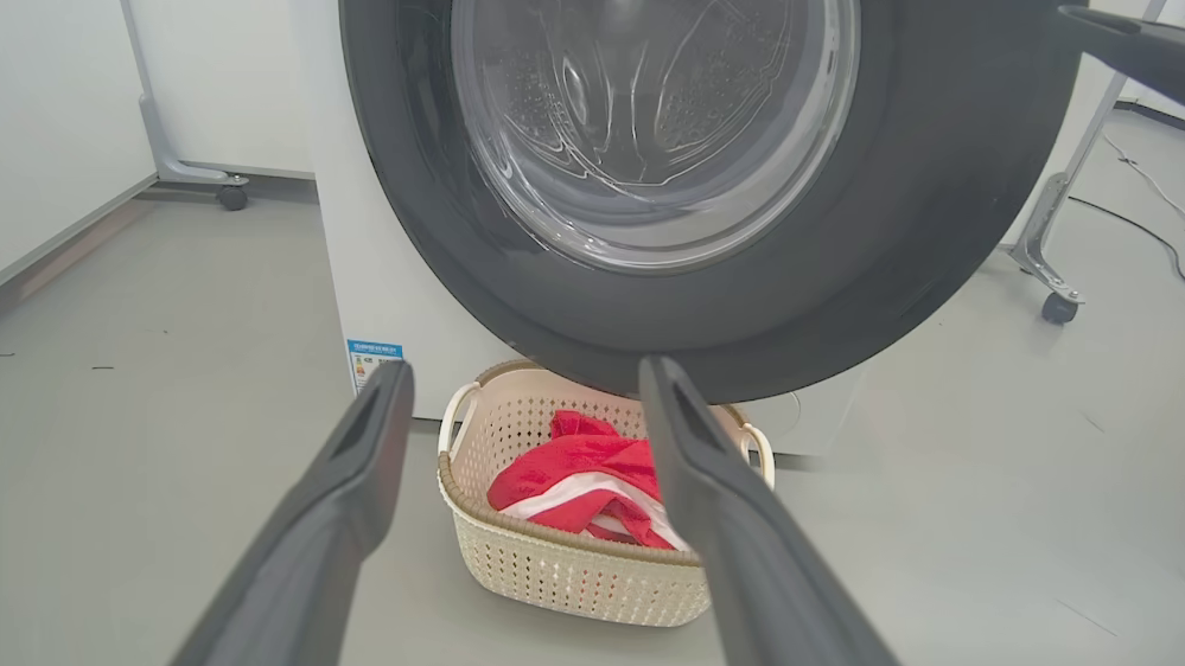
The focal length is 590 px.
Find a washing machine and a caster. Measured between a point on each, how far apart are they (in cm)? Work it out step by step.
Washing machine: at (687, 76), depth ≈ 47.5 cm
Caster: at (1062, 311), depth ≈ 95.1 cm
Offset across the image ≈ 80.5 cm
Depth offset = 95.1 − 47.5 = 47.6 cm
Total distance = √(offset across the image² + depth offset²) = √(80.5² + 47.6²) = 93.5 cm
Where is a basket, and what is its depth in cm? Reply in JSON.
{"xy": [624, 583], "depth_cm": 43.6}
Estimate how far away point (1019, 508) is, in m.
0.63
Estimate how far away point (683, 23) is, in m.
0.45
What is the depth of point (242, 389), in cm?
75.4
